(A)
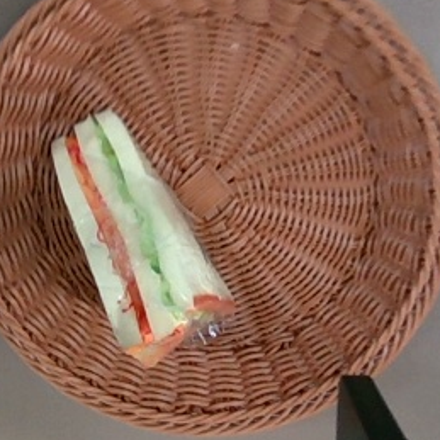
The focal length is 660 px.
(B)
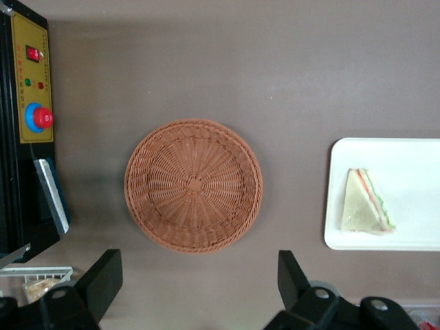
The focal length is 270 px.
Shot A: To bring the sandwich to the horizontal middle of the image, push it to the right.
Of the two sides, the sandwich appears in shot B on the right.
